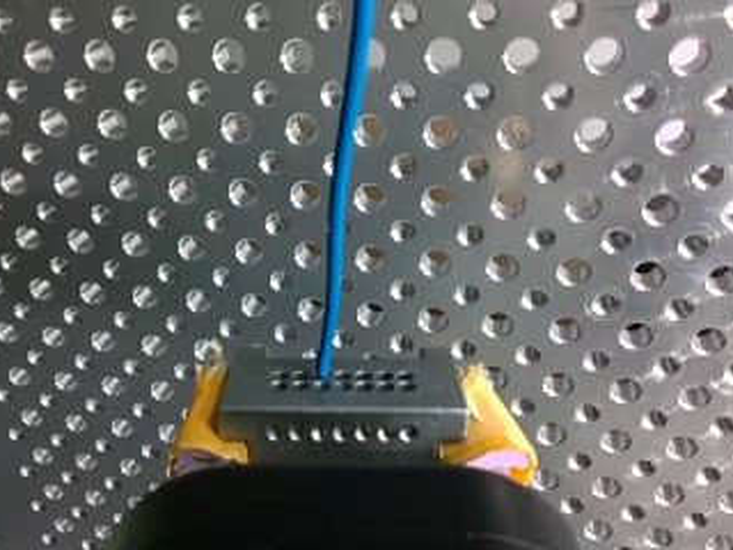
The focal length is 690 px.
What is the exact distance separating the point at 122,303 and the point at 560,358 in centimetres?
14.9

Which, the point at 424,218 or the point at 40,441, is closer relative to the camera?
the point at 424,218

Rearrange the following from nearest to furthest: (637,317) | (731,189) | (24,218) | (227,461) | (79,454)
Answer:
(227,461), (731,189), (637,317), (24,218), (79,454)

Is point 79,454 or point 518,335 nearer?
point 518,335

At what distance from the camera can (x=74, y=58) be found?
0.666 feet

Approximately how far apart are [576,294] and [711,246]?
3.7 cm

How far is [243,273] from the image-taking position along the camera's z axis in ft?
0.740

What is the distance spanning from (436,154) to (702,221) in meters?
0.074

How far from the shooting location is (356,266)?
0.712ft

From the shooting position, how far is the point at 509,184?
7.77 inches

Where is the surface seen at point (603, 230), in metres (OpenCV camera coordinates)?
(0.067, -0.012, 0.199)

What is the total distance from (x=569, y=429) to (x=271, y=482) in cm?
17.2

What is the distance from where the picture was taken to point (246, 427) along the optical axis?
0.381 ft

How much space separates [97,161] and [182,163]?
0.029m

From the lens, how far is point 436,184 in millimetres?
201

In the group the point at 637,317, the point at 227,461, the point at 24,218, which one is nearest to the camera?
the point at 227,461

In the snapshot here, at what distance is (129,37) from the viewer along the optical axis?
0.198 m

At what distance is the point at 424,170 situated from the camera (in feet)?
0.655

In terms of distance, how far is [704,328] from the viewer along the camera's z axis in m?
0.207

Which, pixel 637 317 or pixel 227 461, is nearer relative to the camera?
pixel 227 461

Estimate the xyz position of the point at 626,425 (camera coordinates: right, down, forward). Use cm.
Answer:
(8.3, 4.8, 22.5)

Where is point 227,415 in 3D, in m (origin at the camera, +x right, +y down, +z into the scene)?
(-0.024, 0.024, 0.116)

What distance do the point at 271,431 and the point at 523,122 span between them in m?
0.115
